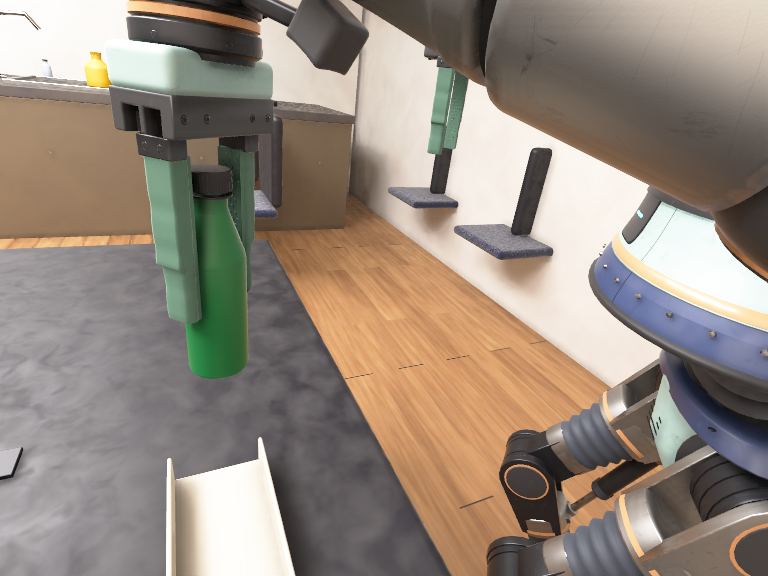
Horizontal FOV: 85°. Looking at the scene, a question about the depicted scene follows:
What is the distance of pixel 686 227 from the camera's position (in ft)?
1.496

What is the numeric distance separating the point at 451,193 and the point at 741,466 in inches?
104.33

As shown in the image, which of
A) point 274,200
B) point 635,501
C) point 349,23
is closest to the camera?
point 349,23

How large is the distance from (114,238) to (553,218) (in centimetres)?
281.4

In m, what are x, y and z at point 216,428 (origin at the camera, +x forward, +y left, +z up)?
(0.481, 0.192, -0.161)

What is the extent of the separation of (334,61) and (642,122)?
13.7 centimetres

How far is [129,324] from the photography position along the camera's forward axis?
64.8cm

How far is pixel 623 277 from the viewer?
51.2cm

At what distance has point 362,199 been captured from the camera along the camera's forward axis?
4.466 metres

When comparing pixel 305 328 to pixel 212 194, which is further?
pixel 305 328

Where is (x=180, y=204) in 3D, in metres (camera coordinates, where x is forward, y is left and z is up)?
(0.224, 0.109, 0.045)

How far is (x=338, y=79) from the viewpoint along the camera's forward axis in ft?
13.593

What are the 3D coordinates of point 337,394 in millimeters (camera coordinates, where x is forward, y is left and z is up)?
(557, 62, -141)

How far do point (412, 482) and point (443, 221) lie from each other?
2.102m

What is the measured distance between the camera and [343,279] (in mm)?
2692

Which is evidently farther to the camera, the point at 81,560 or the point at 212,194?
the point at 81,560

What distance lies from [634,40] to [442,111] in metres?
0.456

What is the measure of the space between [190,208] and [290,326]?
0.477 m

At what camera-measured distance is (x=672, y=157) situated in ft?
0.317

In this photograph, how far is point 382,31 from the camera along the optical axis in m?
3.717

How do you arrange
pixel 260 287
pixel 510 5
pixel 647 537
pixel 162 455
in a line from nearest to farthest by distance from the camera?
pixel 510 5, pixel 162 455, pixel 647 537, pixel 260 287

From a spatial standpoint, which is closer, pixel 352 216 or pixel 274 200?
pixel 274 200

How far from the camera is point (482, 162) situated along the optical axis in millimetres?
2643
